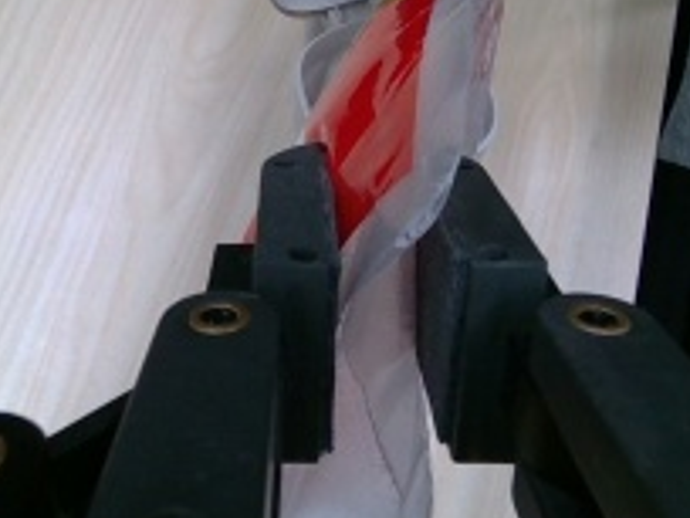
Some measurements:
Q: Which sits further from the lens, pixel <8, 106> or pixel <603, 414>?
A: pixel <8, 106>
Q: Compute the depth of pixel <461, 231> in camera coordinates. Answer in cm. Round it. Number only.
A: 9
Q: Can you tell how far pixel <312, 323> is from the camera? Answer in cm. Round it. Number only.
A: 9
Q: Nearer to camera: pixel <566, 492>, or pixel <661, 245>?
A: pixel <566, 492>
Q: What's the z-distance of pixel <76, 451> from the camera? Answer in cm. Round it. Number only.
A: 7
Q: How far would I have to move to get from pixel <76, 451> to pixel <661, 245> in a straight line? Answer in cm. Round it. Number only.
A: 46
